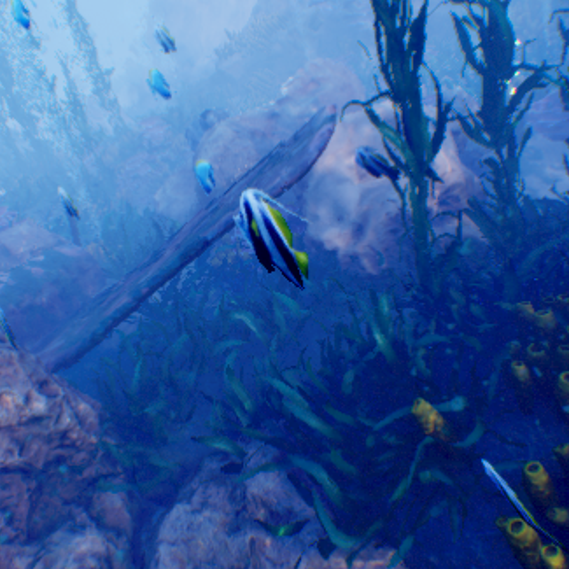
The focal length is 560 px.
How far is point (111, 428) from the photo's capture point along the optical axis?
6.62 metres

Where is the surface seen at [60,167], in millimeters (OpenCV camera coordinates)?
(-7663, -3984, 18536)

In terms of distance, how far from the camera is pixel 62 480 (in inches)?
242

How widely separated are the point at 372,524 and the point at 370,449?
25.6 inches

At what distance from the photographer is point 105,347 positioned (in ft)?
28.7

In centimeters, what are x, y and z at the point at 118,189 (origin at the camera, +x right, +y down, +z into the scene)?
(-535, -301, 1751)

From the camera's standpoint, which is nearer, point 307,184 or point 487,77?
point 487,77

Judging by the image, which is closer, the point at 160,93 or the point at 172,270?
the point at 172,270

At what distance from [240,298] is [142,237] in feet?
18.1

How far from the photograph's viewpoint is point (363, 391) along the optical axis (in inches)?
230

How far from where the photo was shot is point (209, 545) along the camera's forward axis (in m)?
5.15

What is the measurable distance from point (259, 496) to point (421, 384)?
6.27 ft

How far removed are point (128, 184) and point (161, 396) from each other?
39.2 feet

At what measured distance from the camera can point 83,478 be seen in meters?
6.22

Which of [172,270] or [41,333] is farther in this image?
[41,333]

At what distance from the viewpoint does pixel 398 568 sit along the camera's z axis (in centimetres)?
466

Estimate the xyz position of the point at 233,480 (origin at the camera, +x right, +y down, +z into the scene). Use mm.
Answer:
(-534, 1993, 5677)

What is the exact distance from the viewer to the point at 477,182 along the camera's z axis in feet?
28.7

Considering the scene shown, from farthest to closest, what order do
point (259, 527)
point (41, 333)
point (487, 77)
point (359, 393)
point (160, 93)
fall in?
point (41, 333), point (160, 93), point (487, 77), point (359, 393), point (259, 527)

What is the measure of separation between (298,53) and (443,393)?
1681cm

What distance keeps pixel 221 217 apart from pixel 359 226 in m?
2.22

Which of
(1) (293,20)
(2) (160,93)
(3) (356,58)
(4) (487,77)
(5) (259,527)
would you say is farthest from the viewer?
(1) (293,20)

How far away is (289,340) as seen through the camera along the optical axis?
7.45 m
